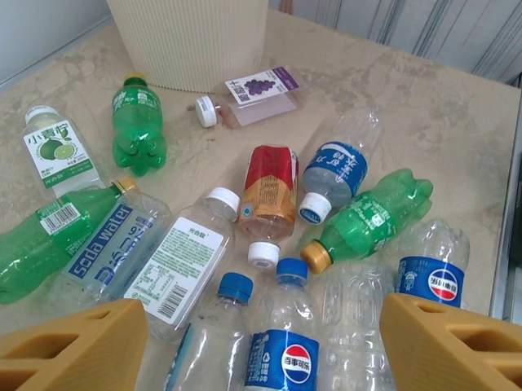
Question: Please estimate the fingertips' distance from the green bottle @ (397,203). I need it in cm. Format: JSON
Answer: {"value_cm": 27.1}

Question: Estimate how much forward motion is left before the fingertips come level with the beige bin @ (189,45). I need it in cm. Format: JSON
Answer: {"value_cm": 39.4}

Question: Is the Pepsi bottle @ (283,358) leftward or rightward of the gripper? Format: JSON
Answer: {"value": "right"}

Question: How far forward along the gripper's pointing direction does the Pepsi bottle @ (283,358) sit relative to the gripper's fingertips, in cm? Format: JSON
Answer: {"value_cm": 9.2}

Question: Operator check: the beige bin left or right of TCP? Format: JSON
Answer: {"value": "left"}

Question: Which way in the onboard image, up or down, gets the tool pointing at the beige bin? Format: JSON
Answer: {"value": "up"}

